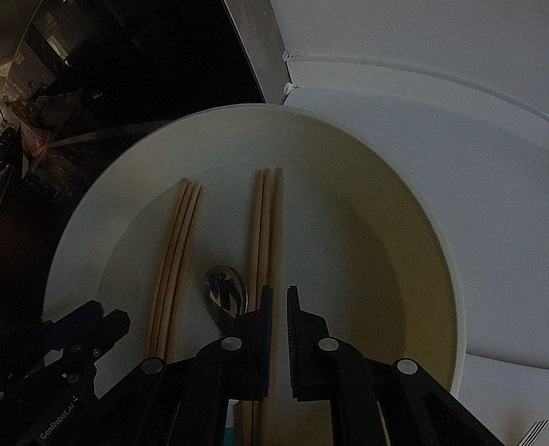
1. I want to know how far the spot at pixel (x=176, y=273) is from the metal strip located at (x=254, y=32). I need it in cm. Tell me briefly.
Looks like 22.4 cm.
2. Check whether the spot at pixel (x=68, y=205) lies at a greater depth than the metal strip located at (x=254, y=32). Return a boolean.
true
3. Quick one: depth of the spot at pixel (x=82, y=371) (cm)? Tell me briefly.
Maybe 8.0 cm.
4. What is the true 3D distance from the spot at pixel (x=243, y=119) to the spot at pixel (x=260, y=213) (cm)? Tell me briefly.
6.9 cm or so.
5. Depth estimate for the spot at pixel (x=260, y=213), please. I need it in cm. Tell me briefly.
Looks like 17.8 cm.
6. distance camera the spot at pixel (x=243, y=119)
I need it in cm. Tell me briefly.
Depth: 16.5 cm.
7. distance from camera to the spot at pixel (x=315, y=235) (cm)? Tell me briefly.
16.5 cm from the camera.
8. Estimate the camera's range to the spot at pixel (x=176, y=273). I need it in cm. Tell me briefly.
17.6 cm or so.
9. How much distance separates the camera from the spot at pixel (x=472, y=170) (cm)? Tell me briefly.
The spot at pixel (x=472, y=170) sits about 17.6 cm away.
